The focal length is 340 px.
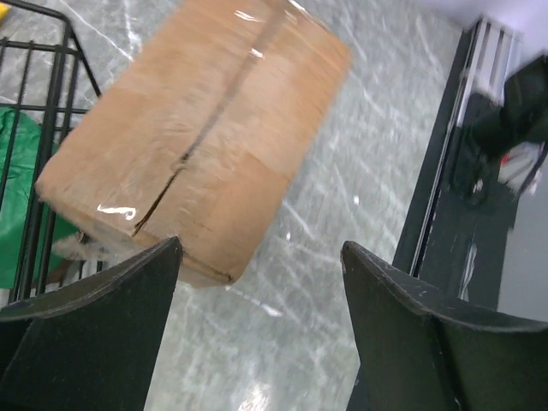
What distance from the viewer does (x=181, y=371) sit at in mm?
327

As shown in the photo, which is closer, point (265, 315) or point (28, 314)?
point (28, 314)

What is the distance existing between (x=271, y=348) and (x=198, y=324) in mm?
81

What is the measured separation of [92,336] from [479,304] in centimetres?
47.1

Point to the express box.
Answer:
[197,128]

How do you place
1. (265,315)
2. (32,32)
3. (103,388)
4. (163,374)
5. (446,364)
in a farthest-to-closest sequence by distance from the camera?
(32,32) > (265,315) > (163,374) > (103,388) > (446,364)

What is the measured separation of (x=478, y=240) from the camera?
17.93 inches

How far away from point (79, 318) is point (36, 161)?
0.595ft

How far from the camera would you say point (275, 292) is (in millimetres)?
374

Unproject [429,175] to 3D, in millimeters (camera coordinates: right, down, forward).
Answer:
(226, -47, 481)

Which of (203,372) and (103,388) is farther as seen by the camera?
(203,372)

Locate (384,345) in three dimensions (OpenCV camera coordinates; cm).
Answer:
(3.1, 3.9, 9.3)

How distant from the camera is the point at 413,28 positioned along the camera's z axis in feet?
1.890

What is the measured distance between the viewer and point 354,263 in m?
0.127

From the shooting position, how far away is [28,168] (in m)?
0.231

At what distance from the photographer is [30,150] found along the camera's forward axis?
23.7 centimetres

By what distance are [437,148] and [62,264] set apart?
50.2cm

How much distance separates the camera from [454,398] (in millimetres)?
62
